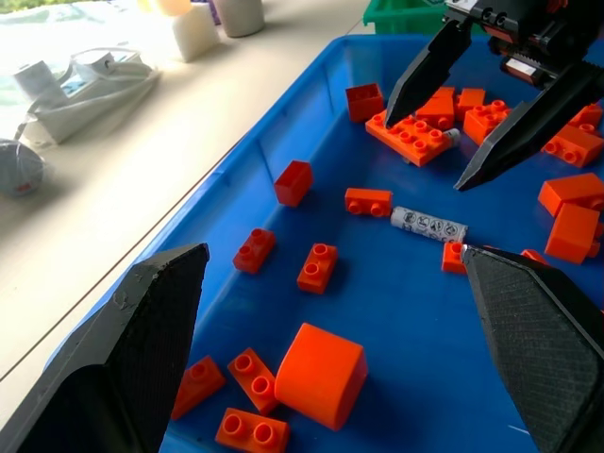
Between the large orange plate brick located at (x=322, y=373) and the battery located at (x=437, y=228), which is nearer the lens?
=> large orange plate brick
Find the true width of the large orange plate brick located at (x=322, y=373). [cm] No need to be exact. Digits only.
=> 4
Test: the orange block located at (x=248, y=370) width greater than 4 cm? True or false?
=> False.
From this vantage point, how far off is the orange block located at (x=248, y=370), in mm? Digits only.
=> 183
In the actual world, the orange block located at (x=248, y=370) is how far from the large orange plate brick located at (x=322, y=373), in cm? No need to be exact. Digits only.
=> 5
